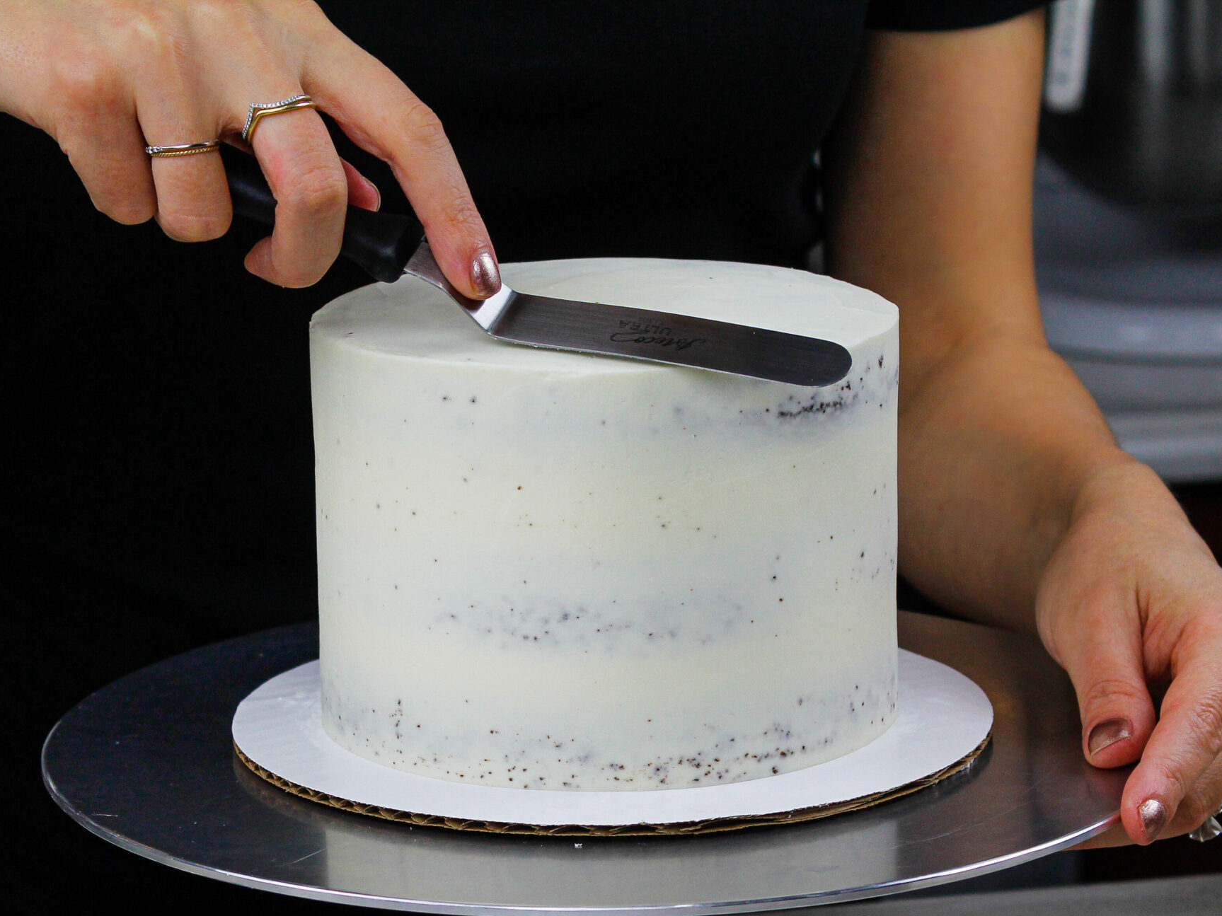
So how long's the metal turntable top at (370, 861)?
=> Best guess, 29.3 centimeters.
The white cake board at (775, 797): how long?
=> About 20.7 centimeters.
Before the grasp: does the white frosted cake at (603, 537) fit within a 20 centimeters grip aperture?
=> yes
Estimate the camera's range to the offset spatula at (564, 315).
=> I'd say 89.6 centimeters.
